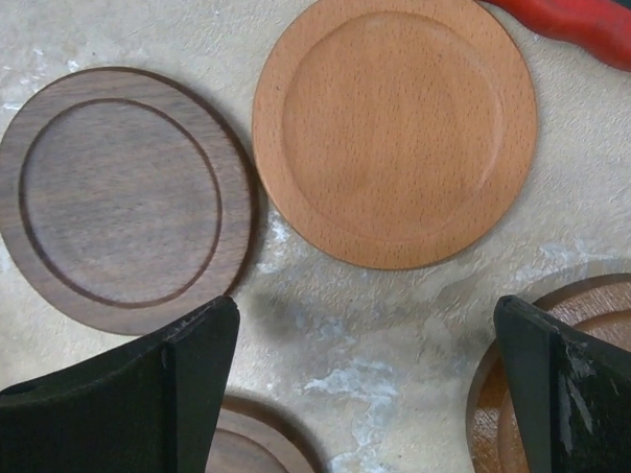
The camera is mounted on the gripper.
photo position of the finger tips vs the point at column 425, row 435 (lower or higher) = higher
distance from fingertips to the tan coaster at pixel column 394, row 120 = 0.059 m
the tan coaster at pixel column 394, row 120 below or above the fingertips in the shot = above
